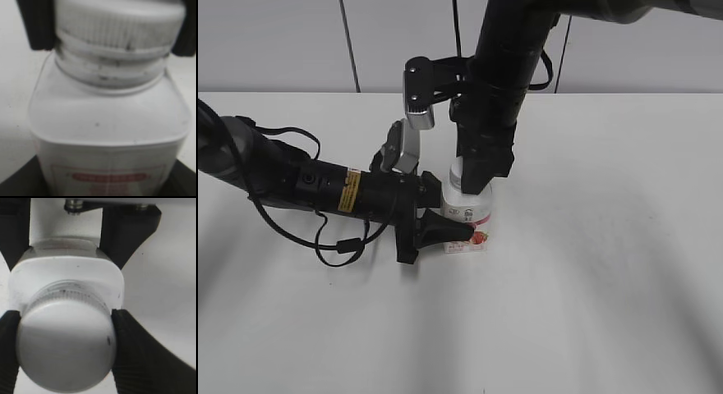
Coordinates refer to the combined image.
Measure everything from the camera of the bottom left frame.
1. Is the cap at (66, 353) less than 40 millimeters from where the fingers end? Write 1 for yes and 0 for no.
1
